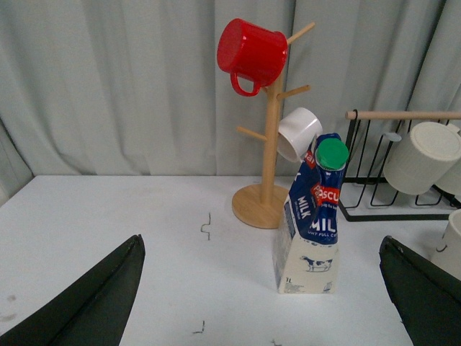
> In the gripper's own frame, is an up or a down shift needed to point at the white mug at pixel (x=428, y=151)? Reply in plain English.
To aim directly at the white mug at pixel (x=428, y=151), the end effector must shift, in its own frame, down.
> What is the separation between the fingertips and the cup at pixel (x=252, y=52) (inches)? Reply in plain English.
From the end effector fingertips to the cup at pixel (x=252, y=52) it is 11.8 inches.
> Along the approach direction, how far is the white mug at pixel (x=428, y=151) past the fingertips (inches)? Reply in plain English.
The remaining forward travel before the fingers are even with the white mug at pixel (x=428, y=151) is 11.6 inches.
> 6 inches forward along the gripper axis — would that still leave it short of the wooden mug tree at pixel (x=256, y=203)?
yes
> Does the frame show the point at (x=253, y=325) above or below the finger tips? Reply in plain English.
In the frame, the point at (x=253, y=325) is below the finger tips.
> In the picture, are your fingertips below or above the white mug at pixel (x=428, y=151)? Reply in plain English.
In the picture, the fingertips are below the white mug at pixel (x=428, y=151).
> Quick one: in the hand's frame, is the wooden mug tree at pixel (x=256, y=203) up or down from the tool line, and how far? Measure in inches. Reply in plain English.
In the gripper's own frame, the vertical correction needed to align with the wooden mug tree at pixel (x=256, y=203) is 9.2 inches down.
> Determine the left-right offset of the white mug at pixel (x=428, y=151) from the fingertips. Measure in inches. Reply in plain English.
The TCP must translate sideways to align with the white mug at pixel (x=428, y=151), by 10.8 inches to the right.
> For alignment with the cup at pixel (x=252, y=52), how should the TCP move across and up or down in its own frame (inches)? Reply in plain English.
Aligning the claw with the cup at pixel (x=252, y=52) in the end effector's frame takes 0.7 inches to the right and 1.1 inches up.
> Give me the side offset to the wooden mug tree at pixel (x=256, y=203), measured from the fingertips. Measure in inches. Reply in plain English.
Relative to the jaws, the side-to-side position of the wooden mug tree at pixel (x=256, y=203) is 1.6 inches to the right.
